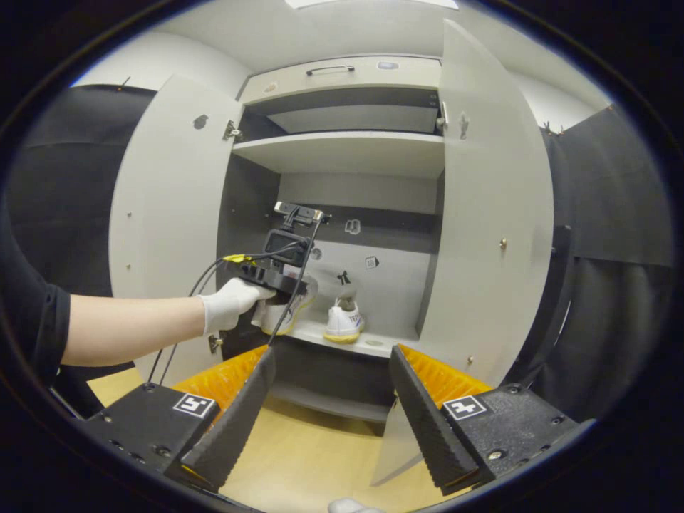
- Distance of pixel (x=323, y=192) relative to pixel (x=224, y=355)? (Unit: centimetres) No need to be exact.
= 62
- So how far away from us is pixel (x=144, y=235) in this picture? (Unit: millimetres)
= 284
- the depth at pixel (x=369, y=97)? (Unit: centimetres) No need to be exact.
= 40
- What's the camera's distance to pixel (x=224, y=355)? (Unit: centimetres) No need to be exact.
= 52
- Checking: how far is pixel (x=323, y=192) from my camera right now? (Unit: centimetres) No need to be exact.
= 67
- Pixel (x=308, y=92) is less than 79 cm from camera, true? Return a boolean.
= True
